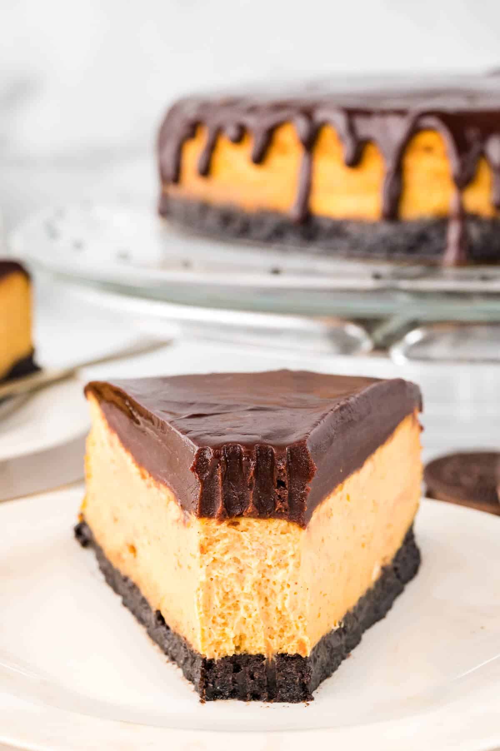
1. How much jaw opening does the cheesecake slice at [253, 517] require, in centimeters? Answer in JSON.
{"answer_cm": 8.0}
2. distance camera the cheesecake slice at [253, 517]
Measure in centimeters. Answer in JSON.
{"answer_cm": 39.7}
3. Report the depth value at the dark oreo cookie crust at [258, 668]. Measure in centimeters. Answer in JSON.
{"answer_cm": 40.6}
4. Find the distance between the chocolate glaze at [255, 436] and the camera. Measure in centimeters. Answer in JSON.
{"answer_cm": 40.0}
5. The chocolate glaze at [255, 436] from the dark oreo cookie crust at [258, 668], distance, in centimeters? Answer in JSON.
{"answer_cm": 5.3}
